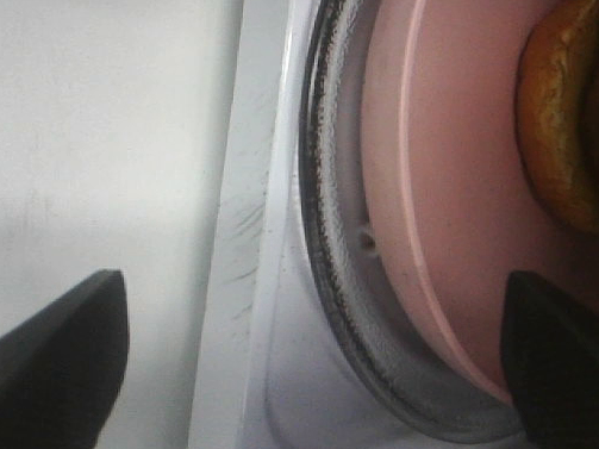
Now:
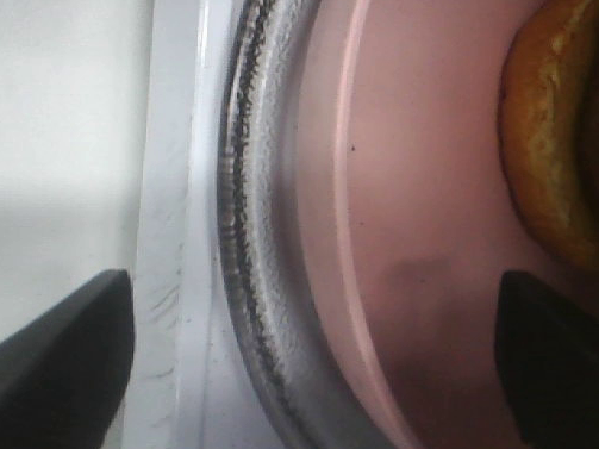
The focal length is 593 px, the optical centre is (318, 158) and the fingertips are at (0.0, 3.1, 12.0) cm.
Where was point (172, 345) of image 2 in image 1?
[255, 251]
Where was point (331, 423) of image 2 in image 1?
[372, 323]
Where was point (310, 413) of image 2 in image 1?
[357, 315]
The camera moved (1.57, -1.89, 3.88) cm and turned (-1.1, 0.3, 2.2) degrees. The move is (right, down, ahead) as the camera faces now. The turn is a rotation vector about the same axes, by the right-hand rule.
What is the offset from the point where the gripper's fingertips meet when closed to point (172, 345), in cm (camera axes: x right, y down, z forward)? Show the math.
Same point in image 1: (255, 251)
Lens distortion: small
Without the rotation = (255, 251) rotated by (1.1, -0.3, -2.2) degrees = (255, 242)
Parallax in y = 242 - 345 = -103 px
Pixels from centre = 242 - 158 = 84 px
Depth = (focal length * move down - pixels from centre * move ahead) / parallax = (593 * (-1.89) - 84 * 3.88) / (-103) = (-1120.77 - 325.92) / (-103) = -1446.69 / (-103) = 14.0 cm
Right of the camera = (x - centre x) * depth / focal length = (172 - 318) * 14.0 / 593 = -3.4 cm
Down from the camera = (y - centre y) * depth / focal length = (345 - 158) * 14.0 / 593 = 4.4 cm
Offset = (right, down, depth) - fingertips = (-3.4, 4.4, 14.0) - (0.0, 3.1, 12.0) = (-3.4, 1.3, 2.0) cm
If I closed now, would that point be between the fingertips? no
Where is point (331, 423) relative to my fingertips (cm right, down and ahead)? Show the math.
Same point in image 1: (372, 323)
Lens distortion: small
Without the rotation = (372, 323) rotated by (1.1, -0.3, -2.2) degrees = (375, 309)
Parallax in y = 309 - 423 = -114 px
Pixels from centre = 309 - 158 = 151 px
Depth = (focal length * move down - pixels from centre * move ahead) / parallax = (593 * (-1.89) - 151 * 3.88) / (-114) = (-1120.77 - 585.88) / (-114) = -1706.65 / (-114) = 15.0 cm
Right of the camera = (x - centre x) * depth / focal length = (331 - 318) * 15.0 / 593 = 0.3 cm
Down from the camera = (y - centre y) * depth / focal length = (423 - 158) * 15.0 / 593 = 6.7 cm
Offset = (right, down, depth) - fingertips = (0.3, 6.7, 15.0) - (0.0, 3.1, 12.0) = (0.3, 3.6, 3.0) cm
If I closed now, would that point be between the fingertips? no
